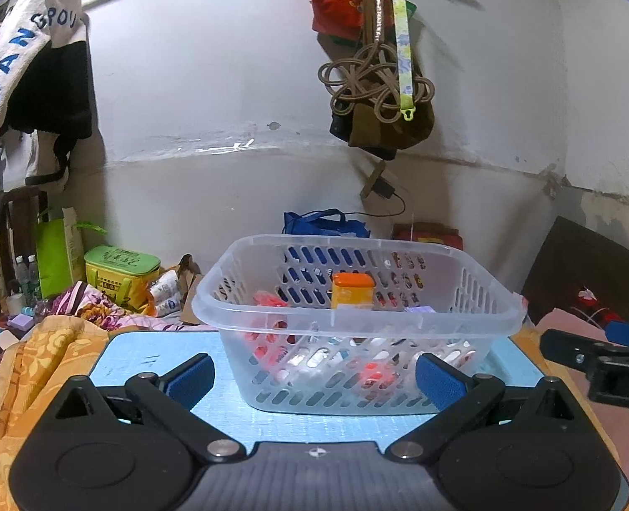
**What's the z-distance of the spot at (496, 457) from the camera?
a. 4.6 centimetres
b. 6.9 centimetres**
a

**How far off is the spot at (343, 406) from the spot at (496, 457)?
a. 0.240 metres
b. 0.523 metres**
a

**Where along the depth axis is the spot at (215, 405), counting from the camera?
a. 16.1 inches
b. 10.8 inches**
b

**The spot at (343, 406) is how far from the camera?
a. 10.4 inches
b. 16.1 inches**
a

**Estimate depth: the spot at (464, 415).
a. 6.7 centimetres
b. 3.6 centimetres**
a

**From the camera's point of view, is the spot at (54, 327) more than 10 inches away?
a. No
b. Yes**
b

